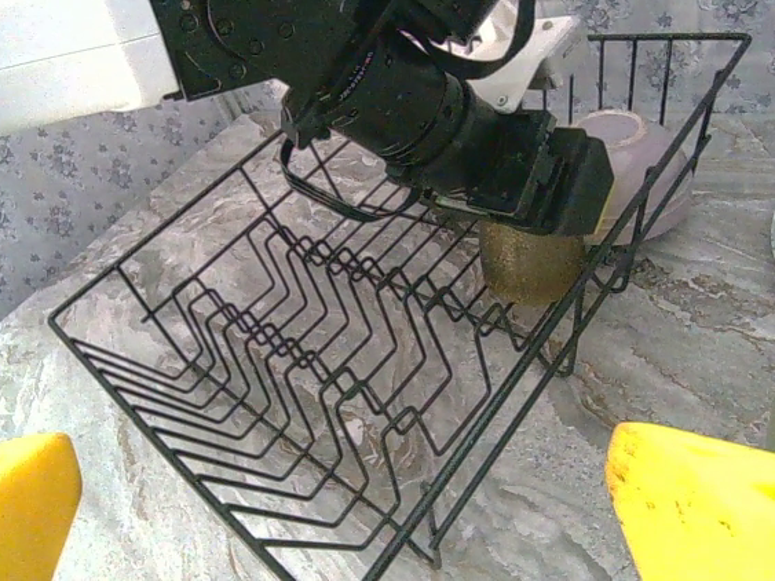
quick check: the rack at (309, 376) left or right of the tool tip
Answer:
Left
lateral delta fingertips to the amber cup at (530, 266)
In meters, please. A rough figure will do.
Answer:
Right: 0.12 m
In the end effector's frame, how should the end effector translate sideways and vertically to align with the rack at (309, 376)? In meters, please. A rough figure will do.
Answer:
Left: 0.02 m, then down: 0.20 m
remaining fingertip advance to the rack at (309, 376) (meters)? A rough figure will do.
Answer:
0.28 m
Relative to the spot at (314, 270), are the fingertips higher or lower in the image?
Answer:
Lower
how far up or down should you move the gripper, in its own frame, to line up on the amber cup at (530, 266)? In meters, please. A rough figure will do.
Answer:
Down: 0.08 m
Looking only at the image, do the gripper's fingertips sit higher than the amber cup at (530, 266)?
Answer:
No
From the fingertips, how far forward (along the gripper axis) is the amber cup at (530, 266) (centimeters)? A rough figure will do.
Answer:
24 cm
